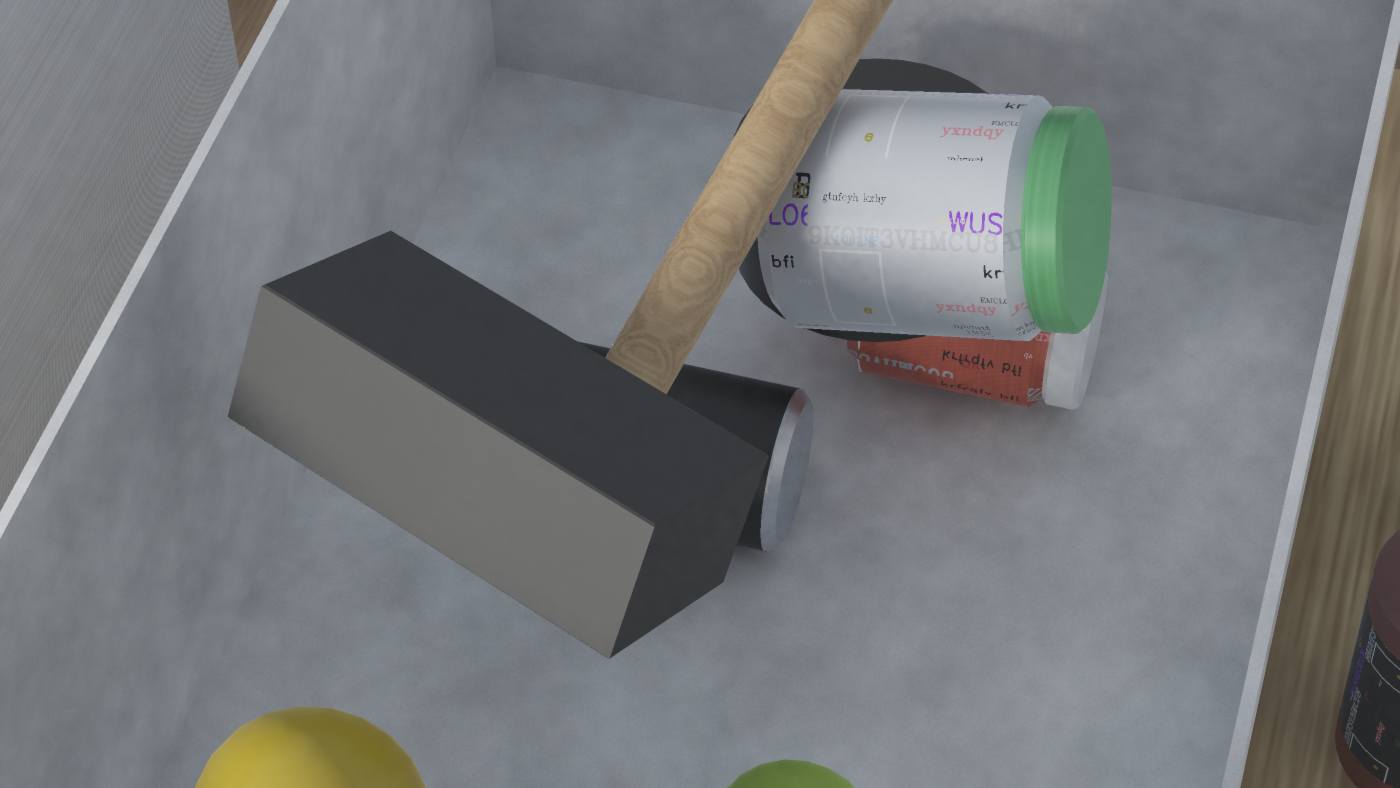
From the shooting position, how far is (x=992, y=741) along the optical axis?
1225 millimetres

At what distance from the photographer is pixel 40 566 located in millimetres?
1059

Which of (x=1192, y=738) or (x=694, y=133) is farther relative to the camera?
(x=694, y=133)

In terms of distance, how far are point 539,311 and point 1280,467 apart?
31.9 centimetres

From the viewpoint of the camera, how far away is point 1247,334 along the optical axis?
1.35m

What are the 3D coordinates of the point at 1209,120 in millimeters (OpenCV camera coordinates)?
(217, -117, 1365)

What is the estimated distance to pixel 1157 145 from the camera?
1.39 meters

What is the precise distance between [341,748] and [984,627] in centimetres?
34.0

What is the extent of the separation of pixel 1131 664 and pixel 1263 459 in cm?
11.9

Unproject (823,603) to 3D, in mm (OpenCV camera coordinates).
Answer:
(49, 83, 1268)

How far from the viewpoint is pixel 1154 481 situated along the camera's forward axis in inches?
51.35

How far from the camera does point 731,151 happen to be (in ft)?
3.72

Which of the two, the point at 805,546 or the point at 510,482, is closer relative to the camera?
the point at 510,482

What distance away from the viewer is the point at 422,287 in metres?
1.10

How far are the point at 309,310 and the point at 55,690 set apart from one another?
161 millimetres

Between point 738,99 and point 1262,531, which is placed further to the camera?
point 738,99

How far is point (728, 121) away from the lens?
1.44 meters
